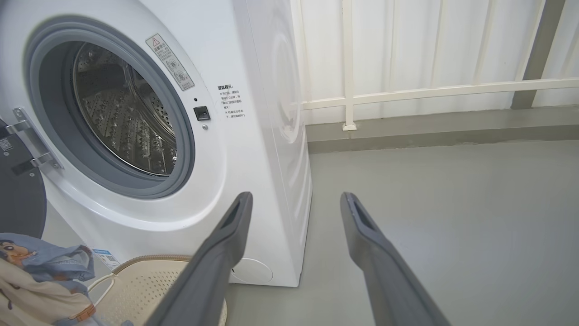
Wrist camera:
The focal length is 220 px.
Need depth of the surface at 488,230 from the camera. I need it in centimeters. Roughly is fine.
60
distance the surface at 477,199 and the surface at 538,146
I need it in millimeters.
517
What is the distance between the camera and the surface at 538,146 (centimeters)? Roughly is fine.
90
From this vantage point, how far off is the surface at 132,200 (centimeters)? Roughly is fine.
49
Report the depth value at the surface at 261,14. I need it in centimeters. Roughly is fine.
34
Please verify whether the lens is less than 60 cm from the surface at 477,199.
no
